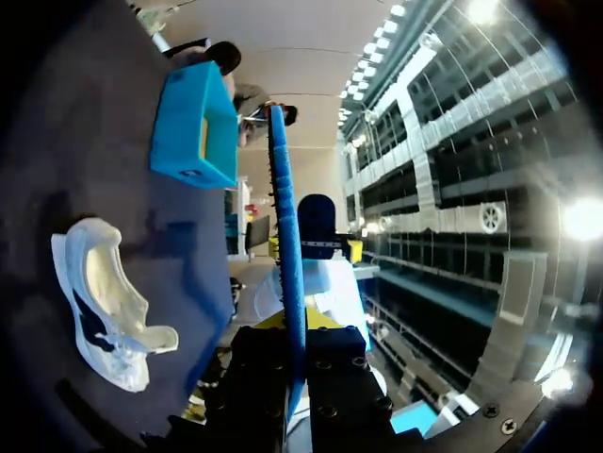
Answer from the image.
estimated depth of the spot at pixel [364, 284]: 731.8 centimeters.
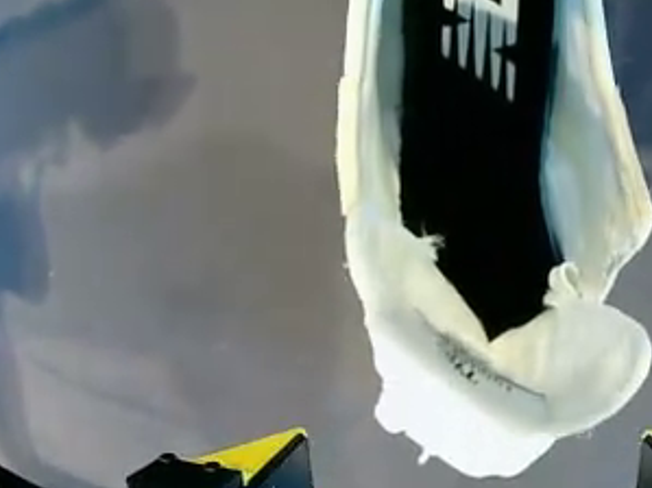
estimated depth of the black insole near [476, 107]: 16.2 centimeters.
